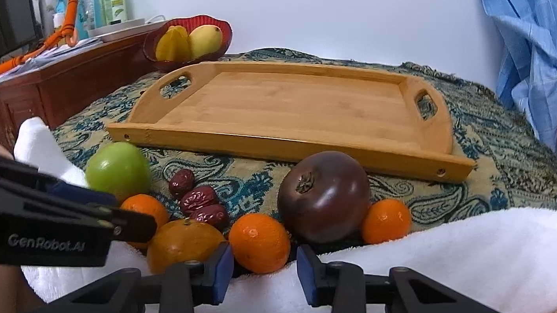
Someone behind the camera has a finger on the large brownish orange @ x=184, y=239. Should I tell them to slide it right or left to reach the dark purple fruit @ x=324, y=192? right
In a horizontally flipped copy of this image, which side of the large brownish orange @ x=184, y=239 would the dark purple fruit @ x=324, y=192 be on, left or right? left
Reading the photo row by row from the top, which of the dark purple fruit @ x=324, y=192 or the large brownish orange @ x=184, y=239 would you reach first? the dark purple fruit
